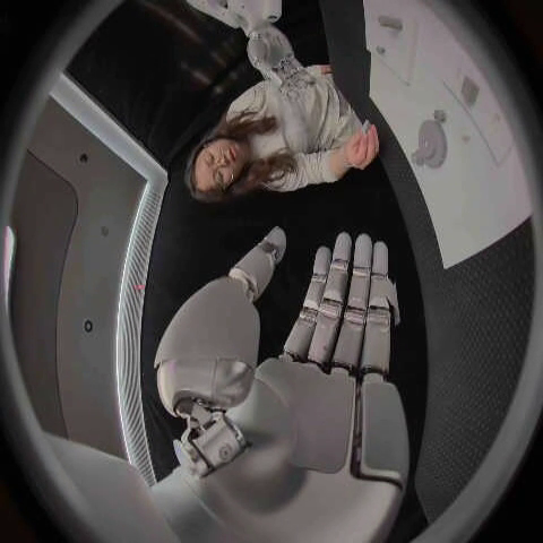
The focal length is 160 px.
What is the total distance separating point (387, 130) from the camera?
0.232 m

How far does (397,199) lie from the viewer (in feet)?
0.920
